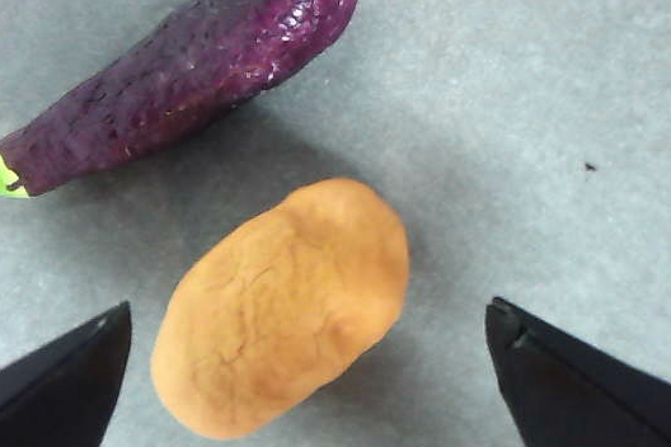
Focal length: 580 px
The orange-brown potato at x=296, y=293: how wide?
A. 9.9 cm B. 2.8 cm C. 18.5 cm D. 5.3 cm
D

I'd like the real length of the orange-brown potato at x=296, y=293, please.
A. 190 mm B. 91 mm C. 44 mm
B

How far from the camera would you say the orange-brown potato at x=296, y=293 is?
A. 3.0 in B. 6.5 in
B

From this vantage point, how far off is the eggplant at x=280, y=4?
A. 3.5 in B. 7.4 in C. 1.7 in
B

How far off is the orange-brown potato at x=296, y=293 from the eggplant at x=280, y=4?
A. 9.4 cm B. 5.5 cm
A

